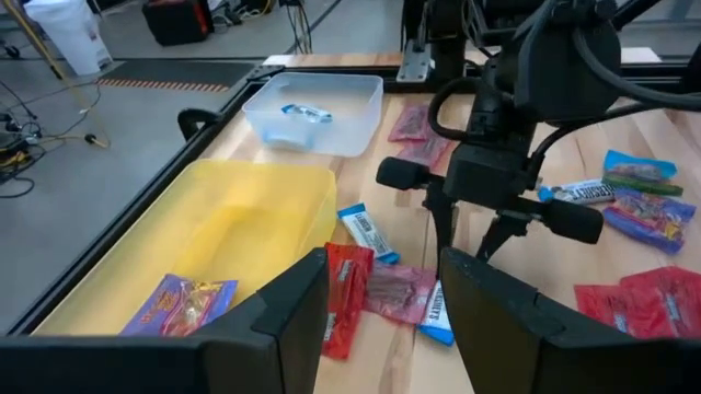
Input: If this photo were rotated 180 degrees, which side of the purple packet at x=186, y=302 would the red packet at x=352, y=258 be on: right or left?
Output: left
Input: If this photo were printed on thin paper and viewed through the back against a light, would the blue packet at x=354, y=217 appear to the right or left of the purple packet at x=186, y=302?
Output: left
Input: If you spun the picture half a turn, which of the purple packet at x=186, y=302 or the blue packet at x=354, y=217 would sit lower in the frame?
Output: the blue packet
